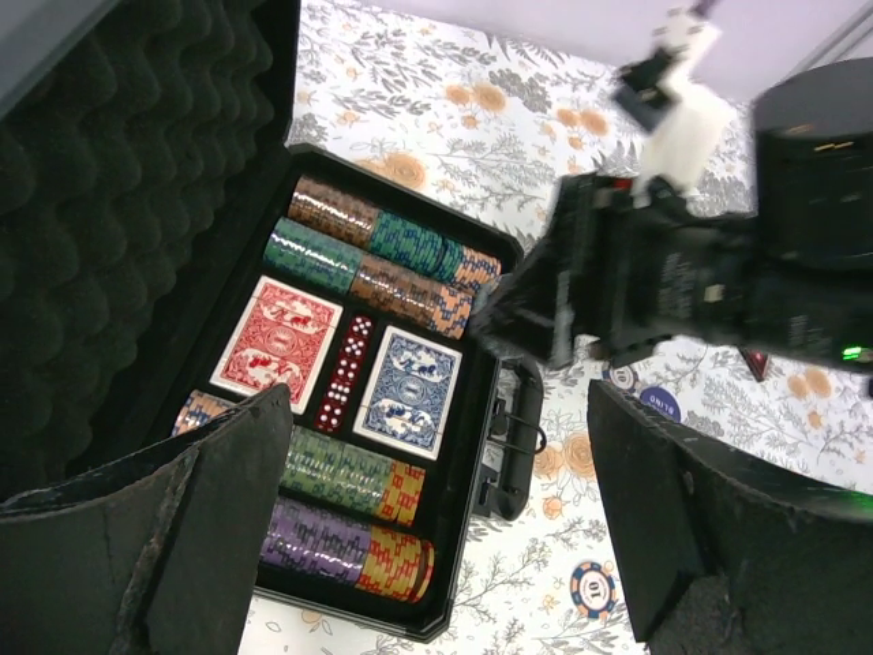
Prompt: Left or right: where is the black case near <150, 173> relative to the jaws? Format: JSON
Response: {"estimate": "left"}

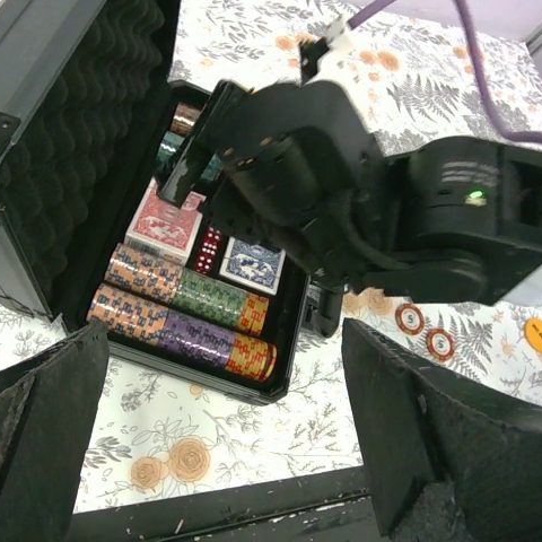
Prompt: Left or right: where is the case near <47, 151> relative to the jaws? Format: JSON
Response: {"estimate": "left"}

